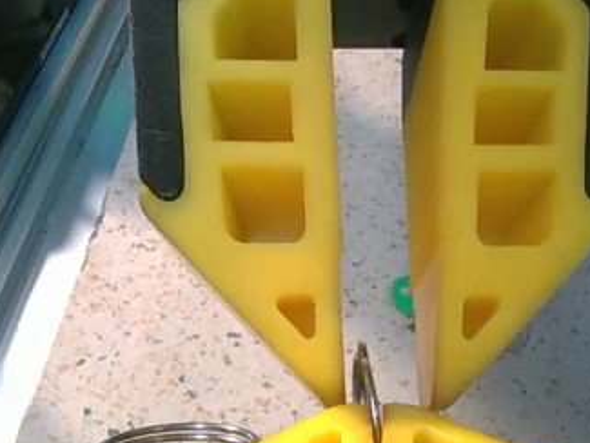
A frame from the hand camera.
[INFO] the spot at x=102, y=37 z distance from camera (centimetres): 41
[INFO] measured depth of the spot at x=549, y=247 (centimetres): 9
[INFO] deeper of the spot at x=581, y=48 and the spot at x=238, y=433: spot at x=238, y=433
[INFO] deeper object, the spot at x=231, y=104 vs the spot at x=97, y=207: spot at x=97, y=207
[INFO] distance camera to the spot at x=394, y=242 (centimetres): 34
[INFO] direct distance the spot at x=231, y=104–the spot at x=549, y=247 (centimetres): 5
